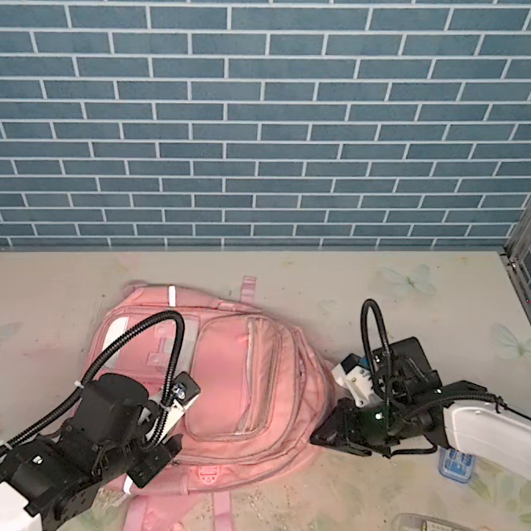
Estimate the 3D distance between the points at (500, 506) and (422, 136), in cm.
64.7
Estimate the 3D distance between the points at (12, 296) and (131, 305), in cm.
26.5
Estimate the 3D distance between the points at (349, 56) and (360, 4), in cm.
8.2
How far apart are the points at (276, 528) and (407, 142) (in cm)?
71.8
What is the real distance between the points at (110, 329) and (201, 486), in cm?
32.8
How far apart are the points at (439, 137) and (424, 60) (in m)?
0.163
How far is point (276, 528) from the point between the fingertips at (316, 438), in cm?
14.6
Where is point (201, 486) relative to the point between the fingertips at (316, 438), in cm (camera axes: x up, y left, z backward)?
-6.6, 17.7, 2.5
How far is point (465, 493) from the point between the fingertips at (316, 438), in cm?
25.1
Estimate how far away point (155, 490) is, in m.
0.866
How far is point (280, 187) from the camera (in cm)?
114.7
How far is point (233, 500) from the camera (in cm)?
88.8
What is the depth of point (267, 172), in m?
1.121
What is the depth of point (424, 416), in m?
0.680
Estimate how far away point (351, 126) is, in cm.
104.5
